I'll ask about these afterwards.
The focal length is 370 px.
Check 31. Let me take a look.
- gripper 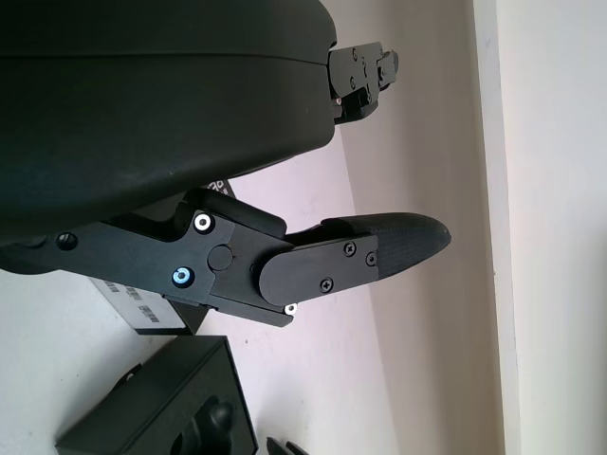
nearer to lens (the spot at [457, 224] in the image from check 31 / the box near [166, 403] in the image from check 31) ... the box near [166, 403] in the image from check 31
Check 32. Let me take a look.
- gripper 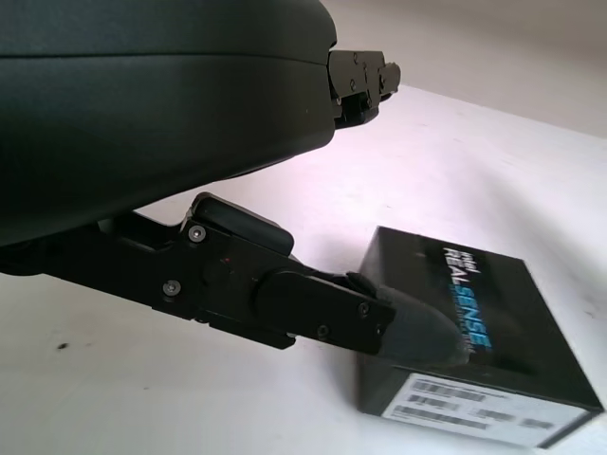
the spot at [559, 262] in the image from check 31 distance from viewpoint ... 21.1 in
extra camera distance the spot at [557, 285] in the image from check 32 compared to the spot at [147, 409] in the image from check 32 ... 4.9 in
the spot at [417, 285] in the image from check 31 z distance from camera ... 23.6 in
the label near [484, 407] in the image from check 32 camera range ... 6.0 in
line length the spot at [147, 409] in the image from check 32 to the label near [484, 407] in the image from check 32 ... 5.5 in
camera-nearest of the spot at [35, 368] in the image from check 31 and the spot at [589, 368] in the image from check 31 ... the spot at [35, 368] in the image from check 31
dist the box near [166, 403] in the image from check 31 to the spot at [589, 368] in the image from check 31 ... 26.9 in
